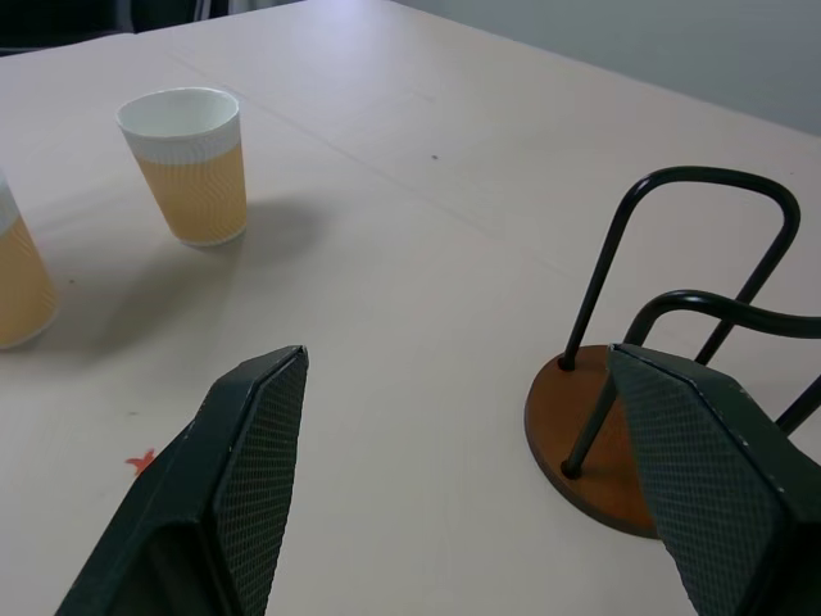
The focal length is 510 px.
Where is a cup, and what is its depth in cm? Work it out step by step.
Position in the image: (198, 176)
Endpoints: (175, 88), (188, 243)
Apparent size = sqrt((188 - 175)^2 + (243 - 88)^2) = 156 px
Real size: about 10.3 cm
Depth = focal length * real size / apparent size = 510 * 10.3 / 156 = 33.7 cm
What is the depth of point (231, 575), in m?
0.062
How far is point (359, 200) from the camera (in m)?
0.405
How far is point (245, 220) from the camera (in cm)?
36.6
